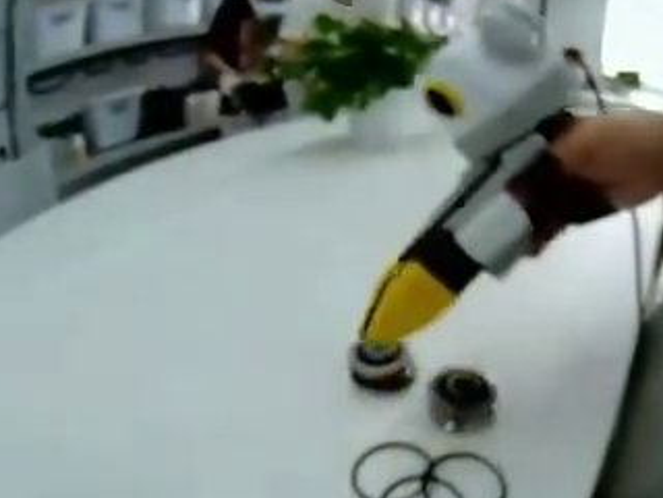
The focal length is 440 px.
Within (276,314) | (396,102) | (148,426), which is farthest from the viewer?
(396,102)

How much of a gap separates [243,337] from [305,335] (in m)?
0.052

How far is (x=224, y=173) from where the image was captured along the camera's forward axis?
0.888 metres

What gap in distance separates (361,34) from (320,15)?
0.128 meters

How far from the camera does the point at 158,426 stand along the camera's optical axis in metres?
0.265

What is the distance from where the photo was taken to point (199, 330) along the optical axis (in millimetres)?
364

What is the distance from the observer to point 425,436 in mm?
227

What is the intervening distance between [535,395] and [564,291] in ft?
0.467

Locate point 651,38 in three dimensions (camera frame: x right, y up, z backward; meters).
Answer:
(3.180, 2.528, -3.517)

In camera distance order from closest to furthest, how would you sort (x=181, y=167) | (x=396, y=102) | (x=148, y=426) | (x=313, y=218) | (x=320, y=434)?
(x=320, y=434), (x=148, y=426), (x=313, y=218), (x=396, y=102), (x=181, y=167)

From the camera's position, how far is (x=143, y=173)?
107.3 centimetres

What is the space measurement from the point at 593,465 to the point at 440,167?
2.054 ft

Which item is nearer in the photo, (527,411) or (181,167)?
(527,411)

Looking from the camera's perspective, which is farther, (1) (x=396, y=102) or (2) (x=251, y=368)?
(1) (x=396, y=102)

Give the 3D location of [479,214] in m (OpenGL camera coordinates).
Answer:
(0.067, 0.017, -0.194)

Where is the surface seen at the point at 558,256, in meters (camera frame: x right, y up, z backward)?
(0.229, -0.003, -0.407)

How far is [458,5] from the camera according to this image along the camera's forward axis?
4018mm

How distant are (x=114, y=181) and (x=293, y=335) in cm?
94.2

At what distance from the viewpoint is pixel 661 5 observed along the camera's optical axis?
3.326 m

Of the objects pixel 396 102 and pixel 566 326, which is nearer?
pixel 566 326

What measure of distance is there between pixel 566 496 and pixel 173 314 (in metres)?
0.354

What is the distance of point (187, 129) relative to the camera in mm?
2333

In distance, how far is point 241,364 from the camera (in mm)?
314
